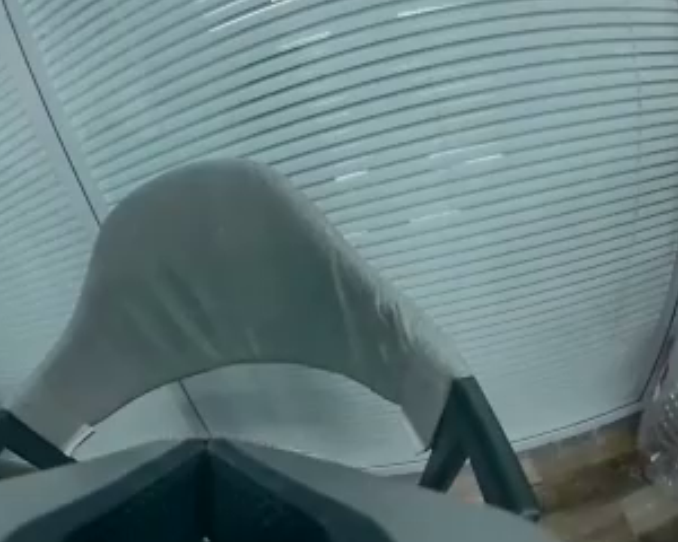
Operator: In this image, which is closer: the spot at [380, 360] or the spot at [489, 220]?
Robot: spot at [380, 360]
Operator: What is the distance between the camera and the spot at [184, 301]? (in millimeters) A rough figure will do. Number only.
Robot: 392
Operator: Estimate depth: the spot at [127, 147]. (in millimeters) A rough figure will do. Number only.
Robot: 435
